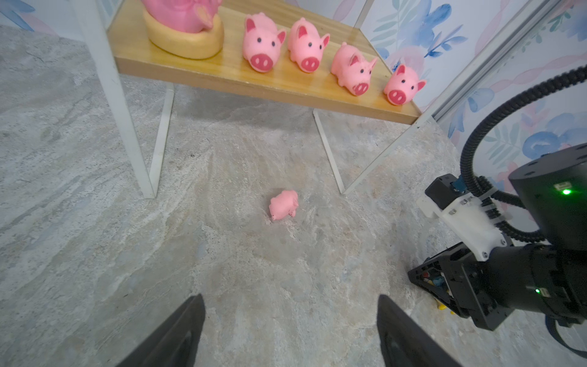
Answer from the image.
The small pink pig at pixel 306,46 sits 18.8 cm from the gripper's fingertips.
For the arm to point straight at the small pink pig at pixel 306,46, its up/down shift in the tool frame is 11.0 cm up.
